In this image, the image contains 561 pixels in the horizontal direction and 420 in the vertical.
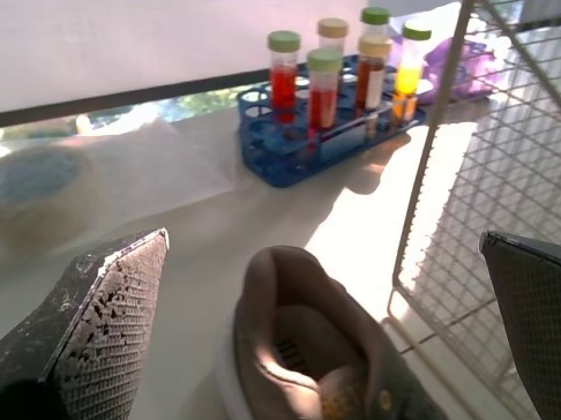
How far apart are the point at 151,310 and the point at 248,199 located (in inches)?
14.84

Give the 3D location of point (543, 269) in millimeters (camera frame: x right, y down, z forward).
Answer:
(46, 10, 79)

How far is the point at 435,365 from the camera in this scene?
300 mm

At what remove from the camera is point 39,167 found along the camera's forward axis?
1.309ft

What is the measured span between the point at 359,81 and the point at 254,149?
13.6 centimetres

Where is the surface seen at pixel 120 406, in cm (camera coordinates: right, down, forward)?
(-2.7, 3.3, 7.5)

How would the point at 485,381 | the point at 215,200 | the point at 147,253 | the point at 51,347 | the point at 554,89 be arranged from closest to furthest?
the point at 51,347 → the point at 147,253 → the point at 554,89 → the point at 485,381 → the point at 215,200

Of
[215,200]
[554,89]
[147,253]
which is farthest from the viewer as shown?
[215,200]

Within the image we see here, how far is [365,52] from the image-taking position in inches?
18.51

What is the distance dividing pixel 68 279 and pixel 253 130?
42.8cm

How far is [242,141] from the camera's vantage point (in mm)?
504

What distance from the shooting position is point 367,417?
8.08 inches

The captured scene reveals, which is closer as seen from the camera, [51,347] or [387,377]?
[51,347]

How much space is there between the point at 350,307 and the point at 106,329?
180 millimetres

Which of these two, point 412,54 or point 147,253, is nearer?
point 147,253

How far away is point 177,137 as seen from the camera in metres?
0.487

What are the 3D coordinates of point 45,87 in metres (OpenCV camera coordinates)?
(-0.284, -0.149, 0.546)

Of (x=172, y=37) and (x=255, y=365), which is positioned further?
(x=172, y=37)

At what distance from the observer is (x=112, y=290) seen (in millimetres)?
74

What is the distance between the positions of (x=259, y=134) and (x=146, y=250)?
1.324 ft

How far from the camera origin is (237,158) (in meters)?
0.511

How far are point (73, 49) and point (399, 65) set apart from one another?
387 millimetres

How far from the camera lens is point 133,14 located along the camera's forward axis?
556 millimetres
